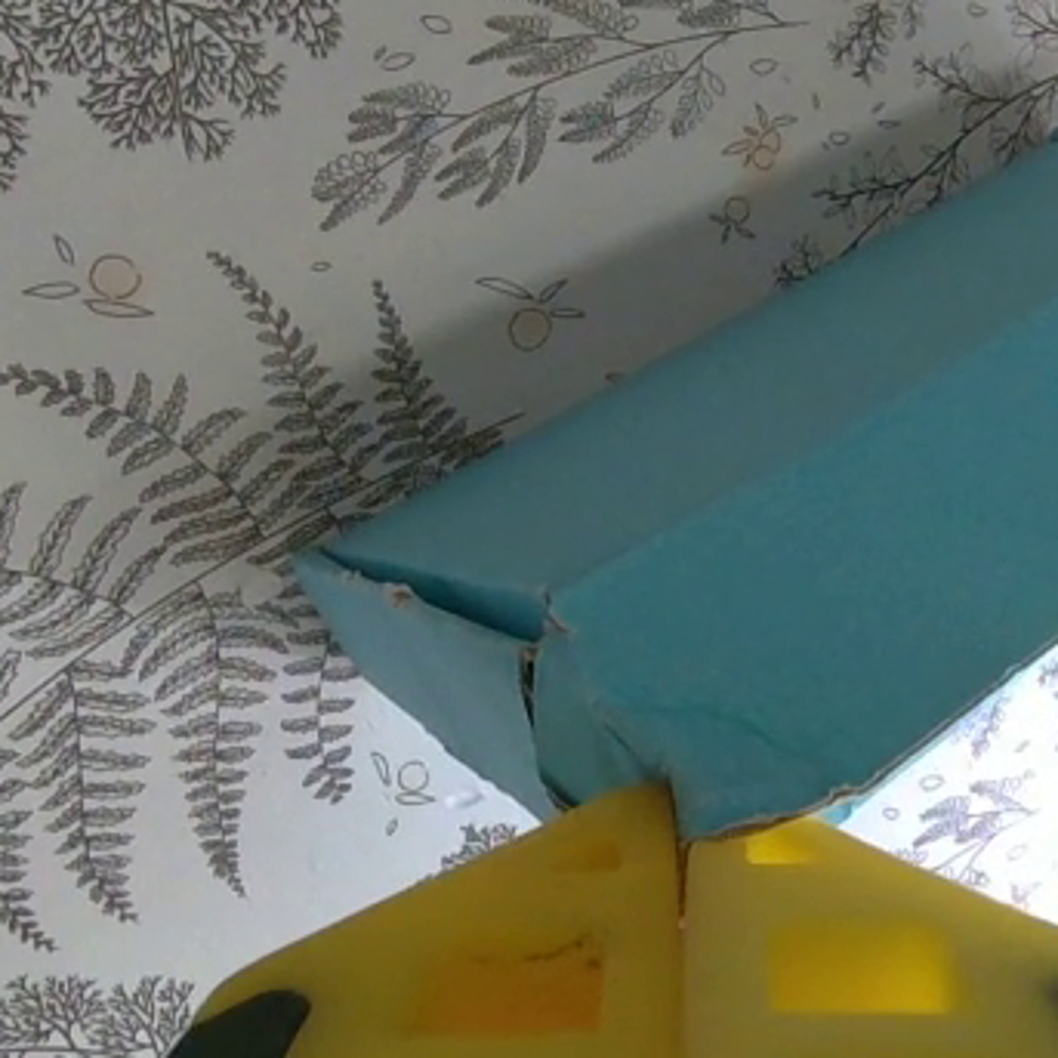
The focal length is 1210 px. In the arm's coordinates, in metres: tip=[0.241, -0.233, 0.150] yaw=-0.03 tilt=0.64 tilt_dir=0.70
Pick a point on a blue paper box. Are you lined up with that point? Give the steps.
Blue paper box: pixel (729, 587)
Where the gripper would land if it went straight down: (515, 732)
Error right in the picture ≈ 0.009 m
Error up in the picture ≈ 0.018 m
Picture right, in the arm's axes = (cos(yaw), sin(yaw)) = (cos(-0.03), sin(-0.03)) = (1.000, -0.030)
Picture up, in the arm's axes = (-sin(yaw), cos(yaw)) = (0.030, 1.000)
Move = error right · picture right + error up · picture up = 0.009 · (1.000, -0.030) + 0.018 · (0.030, 1.000) = (0.010, 0.018) m
New position = tip + move = (0.241, -0.233) + (0.010, 0.018) = (0.251, -0.215) m
Distance to move = √(0.010² + 0.018²) = 0.021 m
Lined up (within 0.02 m)? 0.021 ≥ 0.02, so no
